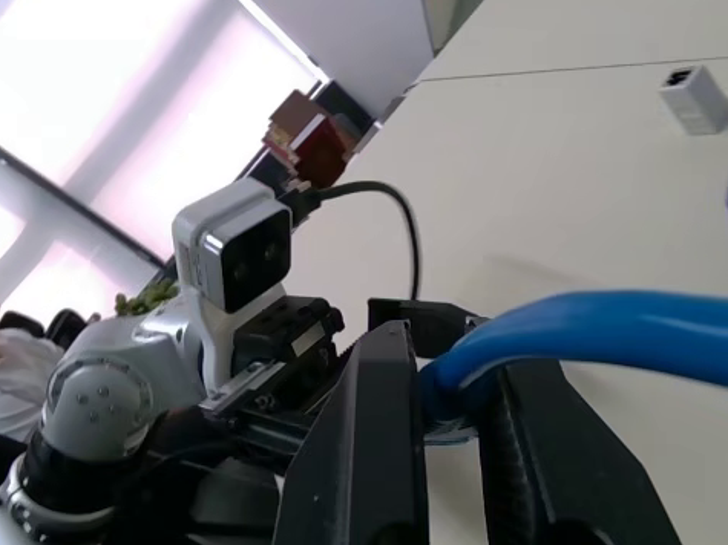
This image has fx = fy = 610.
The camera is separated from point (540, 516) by 0.059 m.
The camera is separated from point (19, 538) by 0.335 m.
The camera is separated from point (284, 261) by 0.276 m.
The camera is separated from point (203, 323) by 0.270 m.
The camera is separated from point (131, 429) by 0.324 m.
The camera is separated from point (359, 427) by 0.068 m.
